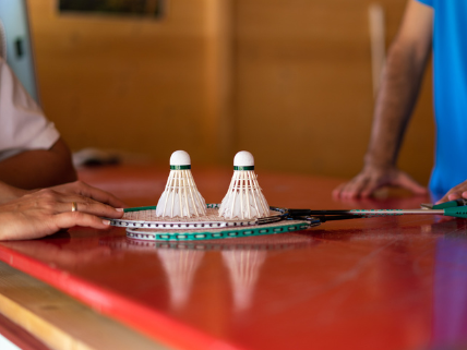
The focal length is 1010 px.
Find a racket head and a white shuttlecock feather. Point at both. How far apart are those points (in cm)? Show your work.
Racket head: pixel (215, 232), depth ≈ 122.2 cm
White shuttlecock feather: pixel (244, 192), depth ≈ 128.3 cm
Difference across the image ≈ 5.7 cm
Depth difference = 128.3 − 122.2 = 6.1 cm
Distance = √(difference across the image² + depth difference²) = √(5.7² + 6.1²) = 8.3 cm
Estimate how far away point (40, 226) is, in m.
1.276
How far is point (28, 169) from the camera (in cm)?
175.9
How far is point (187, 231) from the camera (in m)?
1.224
